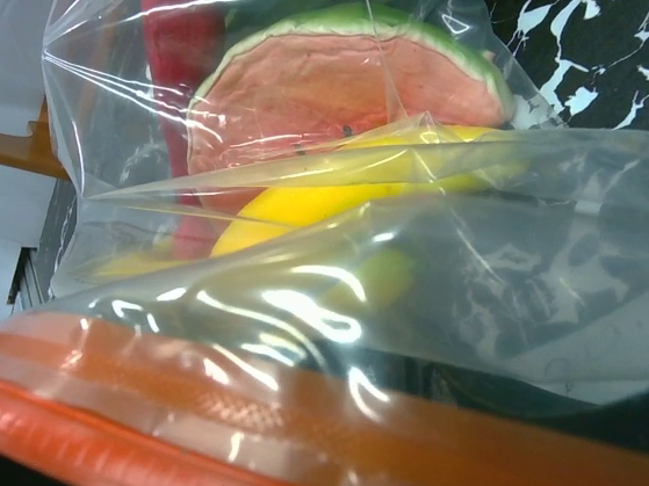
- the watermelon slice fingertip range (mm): 77
